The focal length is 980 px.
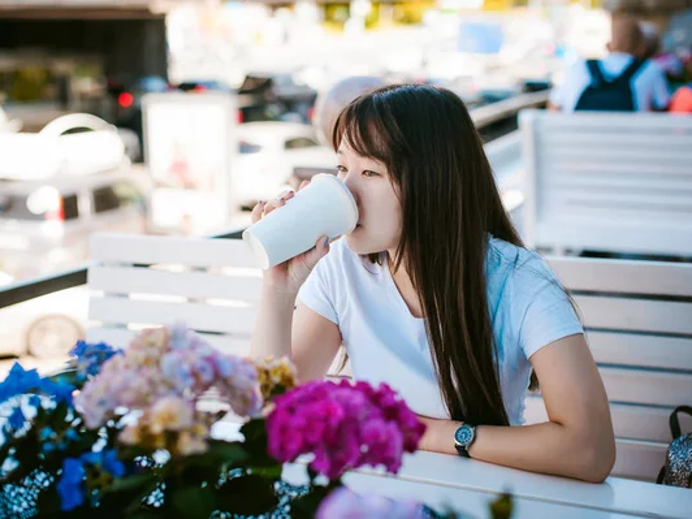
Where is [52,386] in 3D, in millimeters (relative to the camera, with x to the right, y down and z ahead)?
(-331, 144, 1104)

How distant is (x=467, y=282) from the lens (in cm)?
171

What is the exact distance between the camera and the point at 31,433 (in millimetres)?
1077

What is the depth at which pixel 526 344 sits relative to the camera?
1.62 meters

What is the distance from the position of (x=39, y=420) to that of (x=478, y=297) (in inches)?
33.1

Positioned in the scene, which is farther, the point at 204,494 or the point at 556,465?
the point at 556,465

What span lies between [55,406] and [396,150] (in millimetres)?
746

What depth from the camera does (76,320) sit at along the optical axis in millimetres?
7754

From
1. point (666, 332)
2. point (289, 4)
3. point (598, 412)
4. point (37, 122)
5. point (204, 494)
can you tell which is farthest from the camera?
point (289, 4)

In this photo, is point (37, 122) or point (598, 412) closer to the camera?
point (598, 412)

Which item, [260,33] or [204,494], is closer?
[204,494]

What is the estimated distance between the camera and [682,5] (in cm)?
2876

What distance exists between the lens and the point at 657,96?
4.95 m

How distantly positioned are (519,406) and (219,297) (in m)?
1.26

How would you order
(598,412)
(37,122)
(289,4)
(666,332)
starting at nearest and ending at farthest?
(598,412)
(666,332)
(37,122)
(289,4)

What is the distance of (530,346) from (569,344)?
0.07 meters

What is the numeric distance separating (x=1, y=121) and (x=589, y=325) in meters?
20.8

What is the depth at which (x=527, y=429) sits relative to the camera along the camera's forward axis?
1561mm

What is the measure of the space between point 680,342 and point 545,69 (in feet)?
107

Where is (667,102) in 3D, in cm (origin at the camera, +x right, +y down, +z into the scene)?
(166, -81, 507)

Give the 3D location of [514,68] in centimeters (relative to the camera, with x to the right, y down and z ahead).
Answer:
(593, -673, 3459)

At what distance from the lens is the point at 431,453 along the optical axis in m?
1.63

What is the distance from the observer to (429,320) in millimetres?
1723
